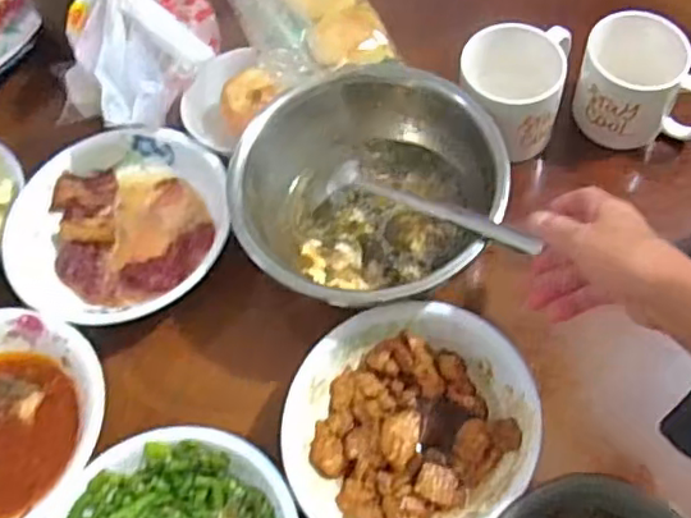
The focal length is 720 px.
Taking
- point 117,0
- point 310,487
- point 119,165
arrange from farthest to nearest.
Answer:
point 119,165
point 117,0
point 310,487

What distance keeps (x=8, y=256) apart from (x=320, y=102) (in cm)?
28.1

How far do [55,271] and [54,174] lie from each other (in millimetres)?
86

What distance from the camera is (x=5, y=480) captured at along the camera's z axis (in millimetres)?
577

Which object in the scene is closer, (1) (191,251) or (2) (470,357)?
(2) (470,357)

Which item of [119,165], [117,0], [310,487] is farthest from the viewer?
[119,165]

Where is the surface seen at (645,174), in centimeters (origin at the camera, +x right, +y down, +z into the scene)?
(31.2, -8.7, 70.5)

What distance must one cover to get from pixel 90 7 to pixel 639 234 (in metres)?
0.51

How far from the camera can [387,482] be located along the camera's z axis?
531 millimetres

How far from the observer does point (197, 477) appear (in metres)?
0.55

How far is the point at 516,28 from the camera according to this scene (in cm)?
61.0

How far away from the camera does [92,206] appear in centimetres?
66.4

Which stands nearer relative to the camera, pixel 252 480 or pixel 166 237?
pixel 252 480

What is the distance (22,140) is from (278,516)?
0.47 meters

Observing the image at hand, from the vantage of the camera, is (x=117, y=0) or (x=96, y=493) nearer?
(x=96, y=493)

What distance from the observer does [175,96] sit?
25.36 inches

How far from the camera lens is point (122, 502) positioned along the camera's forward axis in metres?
0.55

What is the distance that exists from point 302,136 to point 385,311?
18.9cm

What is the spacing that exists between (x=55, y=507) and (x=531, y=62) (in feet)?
1.62

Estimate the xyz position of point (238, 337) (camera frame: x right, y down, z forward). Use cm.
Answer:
(-8.5, 6.4, 63.1)

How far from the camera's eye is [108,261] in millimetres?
646

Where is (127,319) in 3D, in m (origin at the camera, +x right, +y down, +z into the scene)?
(-0.166, 0.045, 0.603)

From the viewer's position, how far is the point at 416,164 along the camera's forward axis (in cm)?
65.2
